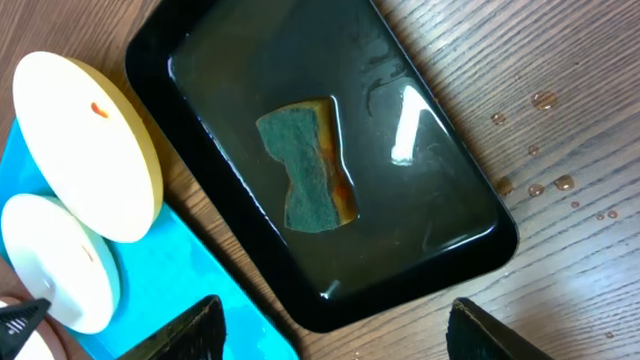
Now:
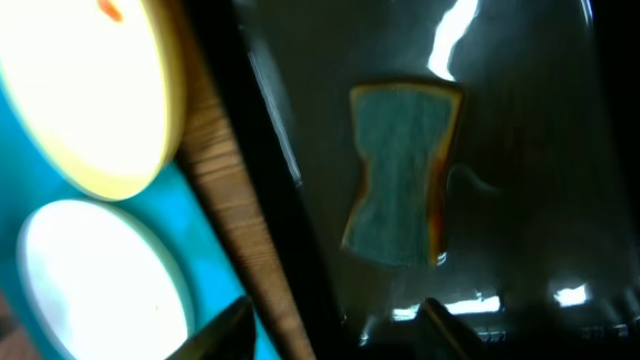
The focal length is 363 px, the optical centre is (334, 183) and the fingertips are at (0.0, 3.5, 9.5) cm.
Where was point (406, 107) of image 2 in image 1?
[286, 120]
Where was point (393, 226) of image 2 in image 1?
[306, 203]
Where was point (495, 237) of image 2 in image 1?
[387, 193]
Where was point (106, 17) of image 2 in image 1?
[98, 115]
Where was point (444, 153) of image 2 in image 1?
[327, 144]
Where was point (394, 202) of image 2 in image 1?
[300, 185]
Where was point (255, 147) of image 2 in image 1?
[209, 177]
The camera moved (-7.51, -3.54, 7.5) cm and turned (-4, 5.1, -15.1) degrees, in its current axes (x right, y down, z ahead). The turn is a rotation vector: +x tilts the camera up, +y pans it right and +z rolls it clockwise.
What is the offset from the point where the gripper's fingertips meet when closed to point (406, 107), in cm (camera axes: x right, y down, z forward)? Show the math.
Match in image 1: (286, 120)
Lens distortion: small
With the camera's turn undone = (286, 120) rotated by (4, -5.1, 15.1) degrees = (274, 78)
Parallax in x = 274 − 406 = -132 px
Pixels from centre = 274 − 334 = -60 px
Depth = (focal length × move right − pixels from centre × move ahead) ÷ parallax = (363 × (-7.51) − (-60) × 7.5) ÷ (-132) = (-2726.13 − (-450)) ÷ (-132) = -2276.13 ÷ (-132) = 17.2 cm
Right of the camera = (x − centre x) × depth ÷ focal length = (406 − 334) × 17.2 ÷ 363 = 3.4 cm
Down from the camera = (y − centre y) × depth ÷ focal length = (107 − 183) × 17.2 ÷ 363 = -3.6 cm
From the fingertips = (right, down, depth) − fingertips = (3.4, -3.6, 17.2) − (0.0, 3.5, 9.5) = (3.4, -7.1, 7.7) cm
Between the fingers? no
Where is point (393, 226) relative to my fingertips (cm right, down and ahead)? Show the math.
Match in image 1: (306, 203)
Lens distortion: small
With the camera's turn undone = (306, 203) rotated by (4, -5.1, 15.1) degrees = (273, 166)
Parallax in x = 273 − 393 = -120 px
Pixels from centre = 273 − 334 = -61 px
Depth = (focal length × move right − pixels from centre × move ahead) ÷ parallax = (363 × (-7.51) − (-61) × 7.5) ÷ (-120) = (-2726.13 − (-457.5)) ÷ (-120) = -2268.63 ÷ (-120) = 18.9 cm
Right of the camera = (x − centre x) × depth ÷ focal length = (393 − 334) × 18.9 ÷ 363 = 3.1 cm
Down from the camera = (y − centre y) × depth ÷ focal length = (226 − 183) × 18.9 ÷ 363 = 2.2 cm
From the fingertips = (right, down, depth) − fingertips = (3.1, 2.2, 18.9) − (0.0, 3.5, 9.5) = (3.1, -1.3, 9.4) cm
Between the fingers? no
